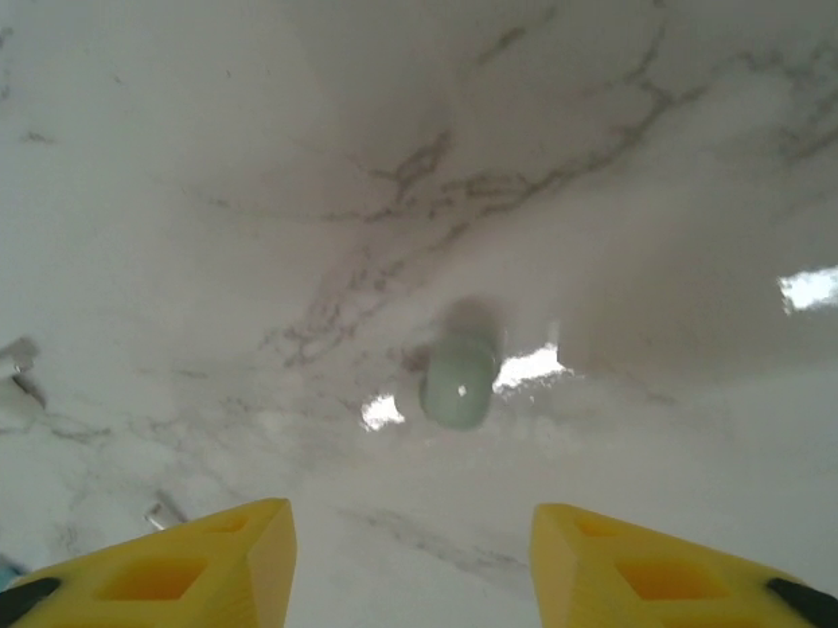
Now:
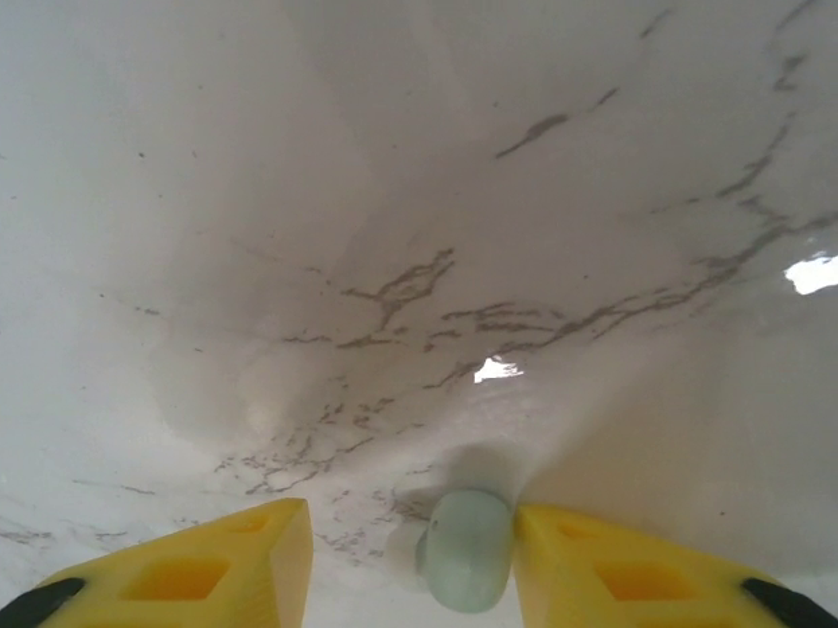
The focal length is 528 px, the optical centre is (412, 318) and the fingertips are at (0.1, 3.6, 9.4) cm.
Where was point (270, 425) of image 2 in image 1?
[307, 297]
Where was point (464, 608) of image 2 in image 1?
[457, 424]
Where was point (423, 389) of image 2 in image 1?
[427, 251]
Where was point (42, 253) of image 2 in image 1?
[142, 159]
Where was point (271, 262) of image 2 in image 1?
[317, 154]
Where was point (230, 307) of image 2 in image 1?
[284, 194]
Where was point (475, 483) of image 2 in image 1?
[466, 332]
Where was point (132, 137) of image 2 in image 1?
[223, 60]
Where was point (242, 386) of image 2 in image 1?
[287, 264]
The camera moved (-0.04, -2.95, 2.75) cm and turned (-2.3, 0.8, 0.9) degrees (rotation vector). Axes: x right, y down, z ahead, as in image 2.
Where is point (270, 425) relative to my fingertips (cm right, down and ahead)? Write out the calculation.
Same point in image 1: (307, 297)
Lens distortion: small
With the camera's turn undone = (307, 297) rotated by (2.3, -0.8, -0.9) degrees = (299, 277)
Disparity in y = 277 - 425 = -148 px
Pixels from centre = 277 - 318 = -41 px
Depth = (focal length * move down - pixels from centre * move ahead) / disparity = (528 * (-2.95) - (-41) * 2.75) / (-148) = (-1557.6 - (-112.75)) / (-148) = -1444.85 / (-148) = 9.8 cm
Right of the camera = (x - centre x) * depth / focal length = (270 - 412) * 9.8 / 528 = -2.6 cm
Down from the camera = (y - centre y) * depth / focal length = (425 - 318) * 9.8 / 528 = 2.0 cm
From the fingertips = (right, down, depth) - fingertips = (-2.6, 2.0, 9.8) - (0.1, 3.6, 9.4) = (-2.7, -1.6, 0.4) cm
If I closed now, would that point be between the fingertips? maybe
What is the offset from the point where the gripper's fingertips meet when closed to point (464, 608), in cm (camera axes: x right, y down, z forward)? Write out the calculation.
Same point in image 1: (457, 424)
Lens distortion: small
With the camera's turn undone = (457, 424) rotated by (2.3, -0.8, -0.9) degrees = (451, 401)
Disparity in y = 401 - 608 = -207 px
Pixels from centre = 401 - 318 = 83 px
Depth = (focal length * move down - pixels from centre * move ahead) / disparity = (528 * (-2.95) - 83 * 2.75) / (-207) = (-1557.6 - 228.25) / (-207) = -1785.85 / (-207) = 8.6 cm
Right of the camera = (x - centre x) * depth / focal length = (464 - 412) * 8.6 / 528 = 0.8 cm
Down from the camera = (y - centre y) * depth / focal length = (608 - 318) * 8.6 / 528 = 4.7 cm
From the fingertips = (right, down, depth) - fingertips = (0.8, 4.7, 8.6) - (0.1, 3.6, 9.4) = (0.7, 1.1, -0.8) cm
If I closed now, would that point be between the fingertips? yes
